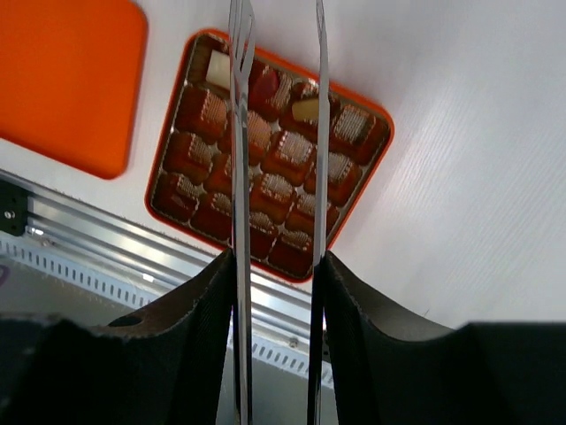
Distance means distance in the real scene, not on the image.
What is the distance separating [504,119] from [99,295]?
52.0 cm

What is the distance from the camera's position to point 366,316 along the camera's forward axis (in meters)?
0.07

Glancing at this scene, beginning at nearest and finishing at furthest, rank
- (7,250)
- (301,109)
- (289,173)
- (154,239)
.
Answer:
1. (301,109)
2. (289,173)
3. (154,239)
4. (7,250)

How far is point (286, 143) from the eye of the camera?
12.18 inches

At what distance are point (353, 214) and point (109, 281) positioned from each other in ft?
1.10

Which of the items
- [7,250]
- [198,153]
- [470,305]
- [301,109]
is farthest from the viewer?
[7,250]

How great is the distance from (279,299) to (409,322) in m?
0.37

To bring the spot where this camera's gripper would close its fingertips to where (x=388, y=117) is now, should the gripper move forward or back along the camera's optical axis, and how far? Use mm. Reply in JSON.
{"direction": "forward", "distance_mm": 119}

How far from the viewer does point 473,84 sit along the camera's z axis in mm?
297

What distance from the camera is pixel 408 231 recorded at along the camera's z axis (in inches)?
14.21

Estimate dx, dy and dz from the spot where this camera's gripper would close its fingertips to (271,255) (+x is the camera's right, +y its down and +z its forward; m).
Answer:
(-0.011, 0.026, 0.201)

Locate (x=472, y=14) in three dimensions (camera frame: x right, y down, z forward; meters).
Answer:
(0.153, -0.160, 0.278)

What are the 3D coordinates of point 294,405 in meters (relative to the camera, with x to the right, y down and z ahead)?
(0.014, 0.278, 0.494)

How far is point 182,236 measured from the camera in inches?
16.34

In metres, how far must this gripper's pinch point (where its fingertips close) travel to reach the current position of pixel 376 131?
0.18

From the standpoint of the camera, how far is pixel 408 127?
0.32 meters

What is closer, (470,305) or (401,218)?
(401,218)

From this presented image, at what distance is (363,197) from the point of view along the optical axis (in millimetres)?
355

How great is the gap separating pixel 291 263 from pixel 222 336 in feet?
0.82

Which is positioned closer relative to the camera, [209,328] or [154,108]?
[209,328]

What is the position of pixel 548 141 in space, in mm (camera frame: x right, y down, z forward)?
(235, -63, 304)

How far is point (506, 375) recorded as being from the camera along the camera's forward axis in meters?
0.03

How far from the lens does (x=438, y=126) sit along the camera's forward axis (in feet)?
1.03

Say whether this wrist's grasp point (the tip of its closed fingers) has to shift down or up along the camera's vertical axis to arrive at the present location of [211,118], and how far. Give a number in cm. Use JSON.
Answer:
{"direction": "up", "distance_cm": 10.4}

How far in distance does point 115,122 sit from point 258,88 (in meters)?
0.17

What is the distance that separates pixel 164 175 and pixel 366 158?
0.19m

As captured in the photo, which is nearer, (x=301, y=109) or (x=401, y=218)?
(x=301, y=109)
